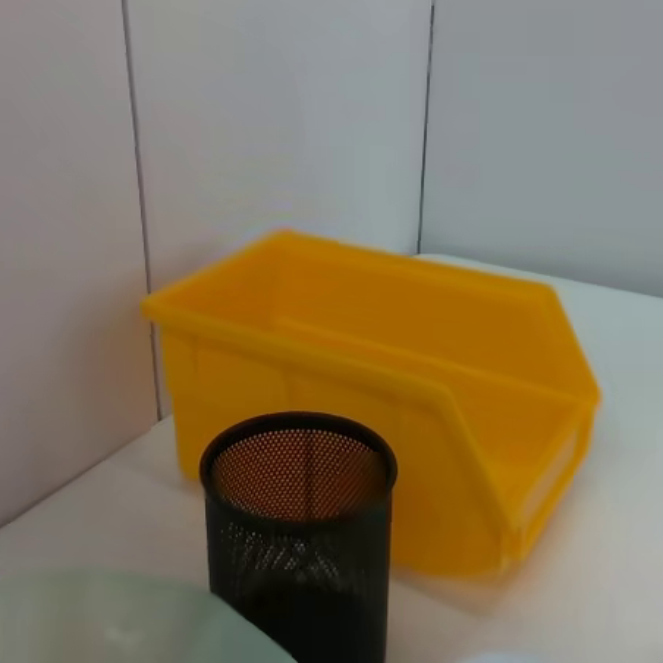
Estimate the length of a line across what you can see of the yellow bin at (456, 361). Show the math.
Physical size: about 23.8 cm
Edges: (165, 363), (585, 449)
Size in pixels = sqrt((585 - 165)^2 + (449 - 363)^2) = 429 px
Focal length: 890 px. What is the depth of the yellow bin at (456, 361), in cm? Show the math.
Depth = focal length * physical size / size in pixels = 890 * 23.8 / 429 = 49.4 cm
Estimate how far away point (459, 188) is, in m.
0.87
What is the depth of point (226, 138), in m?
0.59
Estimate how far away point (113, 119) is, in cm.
49.9
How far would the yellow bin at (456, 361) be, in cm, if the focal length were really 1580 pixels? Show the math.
Depth = focal length * physical size / size in pixels = 1580 * 23.8 / 429 = 87.7 cm
